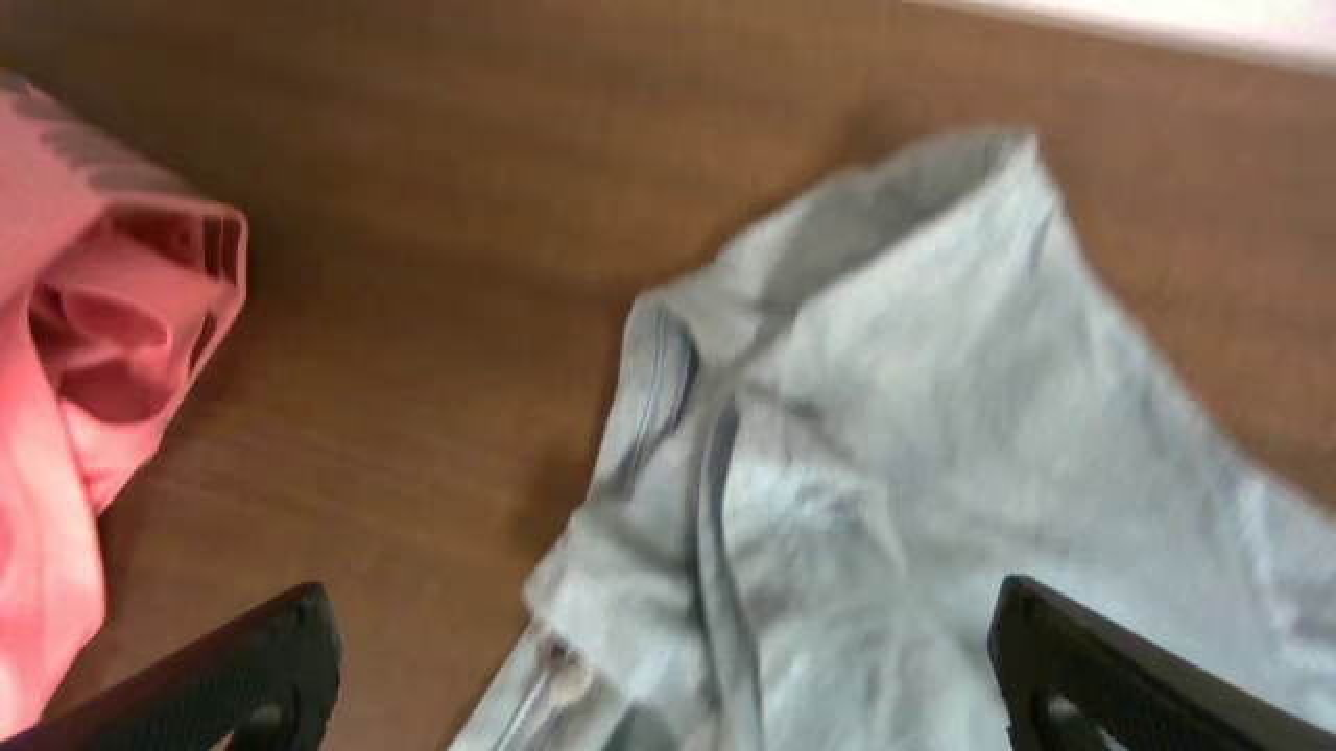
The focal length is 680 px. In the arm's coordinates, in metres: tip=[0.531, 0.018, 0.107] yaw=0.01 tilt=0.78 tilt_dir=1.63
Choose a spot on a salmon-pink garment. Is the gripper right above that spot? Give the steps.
Salmon-pink garment: at (122, 251)
Going straight down, the gripper lands at: (678, 612)
Gap right in the image ≈ -0.166 m
Gap up in the image ≈ 0.099 m
Image right, in the arm's axes = (cos(yaw), sin(yaw)) = (cos(0.01), sin(0.01)) = (1.000, 0.010)
Image up, in the arm's axes = (-sin(yaw), cos(yaw)) = (-0.010, 1.000)
Move = gap right × image right + gap up × image up = -0.166 × (1.000, 0.010) + 0.099 × (-0.010, 1.000) = (-0.167, 0.097) m
New position = tip + move = (0.531, 0.018) + (-0.167, 0.097) = (0.364, 0.115) m
Distance to move = √((-0.167)² + 0.097²) = 0.193 m
Lined up (within 0.02 m)? 0.193 ≥ 0.02, so no
